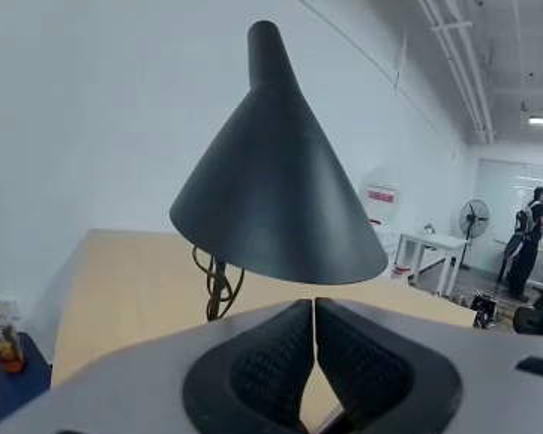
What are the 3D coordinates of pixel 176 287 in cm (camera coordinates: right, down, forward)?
(-24.6, 18.4, 57.6)

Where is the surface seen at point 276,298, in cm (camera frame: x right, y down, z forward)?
(1.1, 22.2, 61.7)

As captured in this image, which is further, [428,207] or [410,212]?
[428,207]

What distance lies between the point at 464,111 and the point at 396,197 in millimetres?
3674

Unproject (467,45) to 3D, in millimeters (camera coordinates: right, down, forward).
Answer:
(1842, -1604, 1286)

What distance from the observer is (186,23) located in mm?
738

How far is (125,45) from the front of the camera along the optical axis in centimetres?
65.8

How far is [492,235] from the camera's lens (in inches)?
131.76

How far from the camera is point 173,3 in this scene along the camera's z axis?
67.9 centimetres

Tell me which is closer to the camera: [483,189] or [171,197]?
[171,197]

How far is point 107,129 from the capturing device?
732 mm

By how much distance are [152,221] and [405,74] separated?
2415 mm

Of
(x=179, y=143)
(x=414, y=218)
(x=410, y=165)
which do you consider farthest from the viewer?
(x=414, y=218)

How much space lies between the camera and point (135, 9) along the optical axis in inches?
24.35

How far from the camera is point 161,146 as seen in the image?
0.859 m

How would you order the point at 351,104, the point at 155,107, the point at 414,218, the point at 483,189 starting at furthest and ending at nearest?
the point at 483,189 → the point at 414,218 → the point at 351,104 → the point at 155,107

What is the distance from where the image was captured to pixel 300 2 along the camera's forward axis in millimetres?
956

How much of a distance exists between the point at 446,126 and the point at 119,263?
12.812ft

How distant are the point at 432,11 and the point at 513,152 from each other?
4.060m

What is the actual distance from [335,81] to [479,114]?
10.461 feet

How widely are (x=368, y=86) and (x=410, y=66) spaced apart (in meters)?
0.908

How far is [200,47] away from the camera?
807 millimetres

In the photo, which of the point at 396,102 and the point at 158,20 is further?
the point at 396,102
